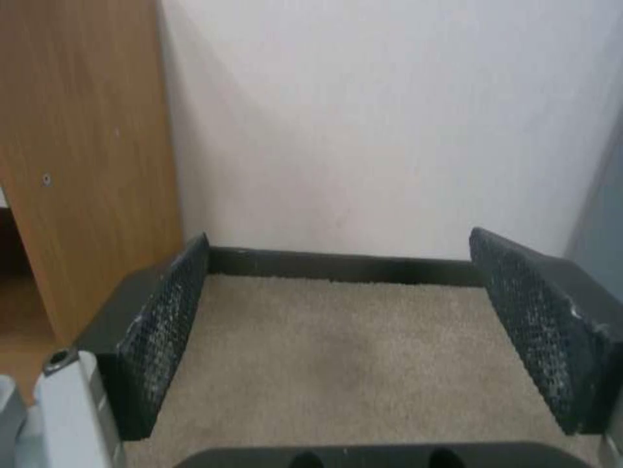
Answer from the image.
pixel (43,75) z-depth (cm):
31
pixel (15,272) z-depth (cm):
57
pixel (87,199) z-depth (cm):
38
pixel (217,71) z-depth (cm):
55
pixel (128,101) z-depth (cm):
45
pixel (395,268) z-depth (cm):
71
